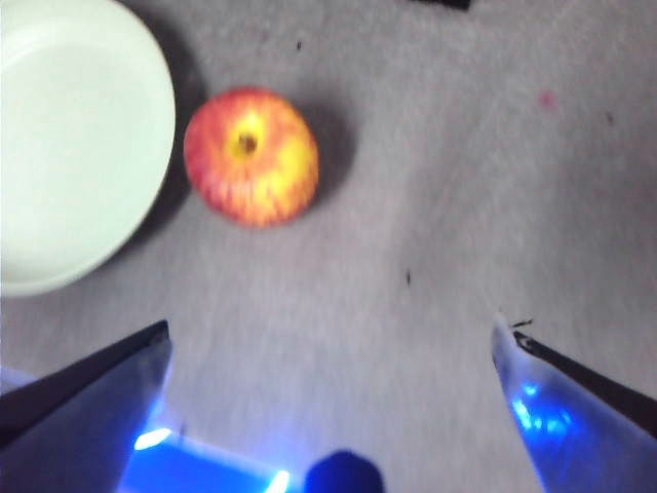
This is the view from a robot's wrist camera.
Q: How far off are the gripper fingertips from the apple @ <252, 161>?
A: ~132 millimeters
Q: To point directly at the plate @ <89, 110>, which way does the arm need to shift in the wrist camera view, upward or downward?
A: up
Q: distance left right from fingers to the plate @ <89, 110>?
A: 169 millimeters left
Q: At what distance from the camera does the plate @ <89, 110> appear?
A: ~320 millimeters
